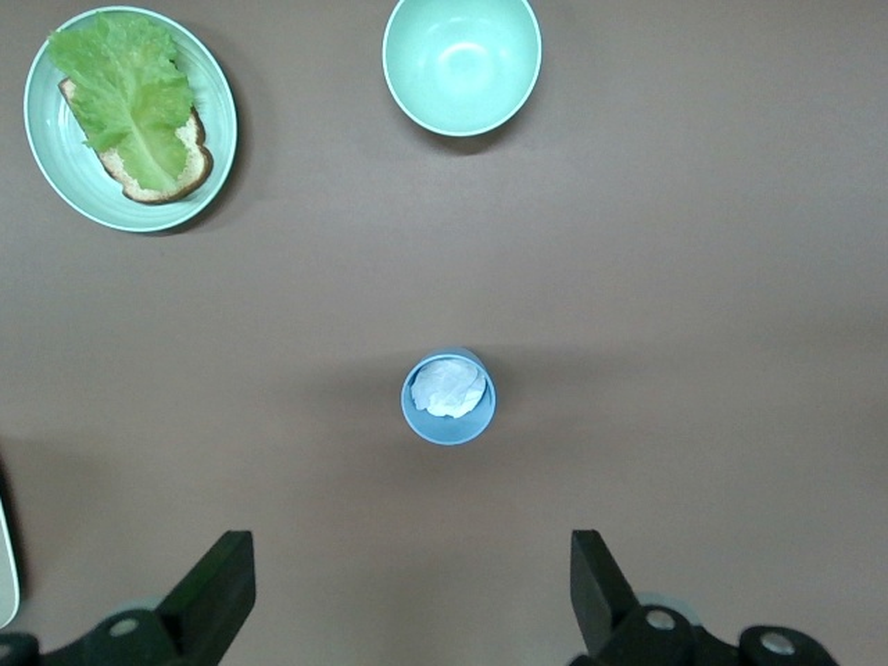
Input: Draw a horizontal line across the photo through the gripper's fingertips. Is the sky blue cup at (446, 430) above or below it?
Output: above
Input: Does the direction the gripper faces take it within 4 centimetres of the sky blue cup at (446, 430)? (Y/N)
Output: N
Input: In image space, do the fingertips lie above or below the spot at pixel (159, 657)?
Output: above
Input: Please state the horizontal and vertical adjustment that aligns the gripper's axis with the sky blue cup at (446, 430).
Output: right 0.8 centimetres, then down 5.5 centimetres
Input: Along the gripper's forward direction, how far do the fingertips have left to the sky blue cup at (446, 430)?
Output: 34.4 centimetres
